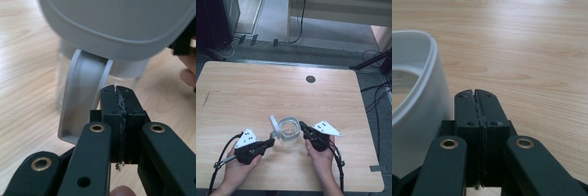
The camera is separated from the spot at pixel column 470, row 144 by 0.08 meters.
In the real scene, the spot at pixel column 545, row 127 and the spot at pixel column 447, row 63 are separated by 0.15 meters, point to point.
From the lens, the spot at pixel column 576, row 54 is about 0.27 meters away.
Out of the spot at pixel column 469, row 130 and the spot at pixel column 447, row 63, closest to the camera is the spot at pixel column 469, row 130.
